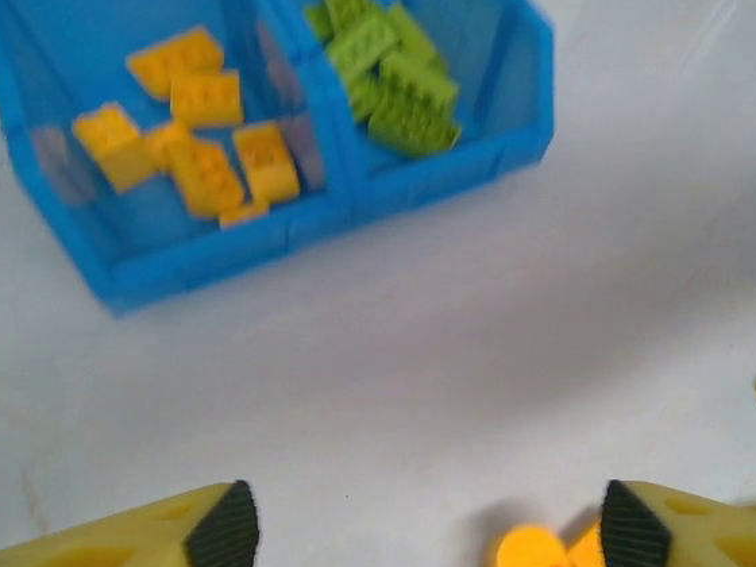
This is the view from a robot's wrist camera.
Which side of the lime-green rectangular plastic brick at [357, 49], left or right in the camera view, faces away from the orange-yellow brick at [111, 137]?
Answer: Right
Going left to right through the image, is the orange-yellow brick at [111, 137] the first of the orange-yellow brick at [111, 137] and the lime-green rectangular plastic brick at [357, 49] you would count?
Answer: Yes
In pixel coordinates with the origin at the top-left and y increasing downward, which has the larger y value: the orange-yellow brick at [111, 137] or the green lego at [416, 45]?
Answer: The orange-yellow brick
